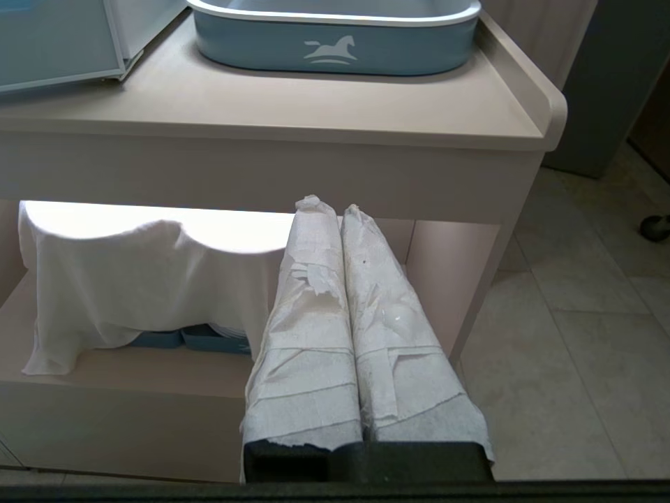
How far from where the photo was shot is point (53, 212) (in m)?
0.678

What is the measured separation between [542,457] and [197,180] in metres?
1.099

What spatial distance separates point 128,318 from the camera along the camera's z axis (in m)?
0.737

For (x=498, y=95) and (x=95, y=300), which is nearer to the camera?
(x=498, y=95)

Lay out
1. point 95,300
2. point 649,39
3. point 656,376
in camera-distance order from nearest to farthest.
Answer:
point 95,300
point 656,376
point 649,39

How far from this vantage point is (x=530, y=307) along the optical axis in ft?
4.829

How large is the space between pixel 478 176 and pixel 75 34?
413mm

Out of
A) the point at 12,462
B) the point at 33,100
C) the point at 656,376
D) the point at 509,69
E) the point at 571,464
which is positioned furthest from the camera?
the point at 656,376

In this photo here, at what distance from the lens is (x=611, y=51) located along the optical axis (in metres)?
1.715

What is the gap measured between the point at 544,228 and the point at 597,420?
746 millimetres

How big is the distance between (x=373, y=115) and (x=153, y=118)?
206 millimetres

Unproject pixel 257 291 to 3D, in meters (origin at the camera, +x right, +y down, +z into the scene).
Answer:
(-0.116, 0.059, 0.668)

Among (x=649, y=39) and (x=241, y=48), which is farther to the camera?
(x=649, y=39)

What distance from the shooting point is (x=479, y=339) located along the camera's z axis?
4.444 feet

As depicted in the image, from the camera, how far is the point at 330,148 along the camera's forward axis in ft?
1.410

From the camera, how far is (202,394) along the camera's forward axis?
74.7 cm

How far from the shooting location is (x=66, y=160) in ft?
1.445

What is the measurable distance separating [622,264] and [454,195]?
4.800 ft

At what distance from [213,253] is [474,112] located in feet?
1.302

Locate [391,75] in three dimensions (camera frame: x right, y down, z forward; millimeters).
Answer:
(61, -197, 511)

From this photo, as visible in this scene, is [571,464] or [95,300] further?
[571,464]

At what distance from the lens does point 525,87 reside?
1.500 ft

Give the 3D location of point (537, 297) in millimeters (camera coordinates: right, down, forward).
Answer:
(642, 148, 1499)
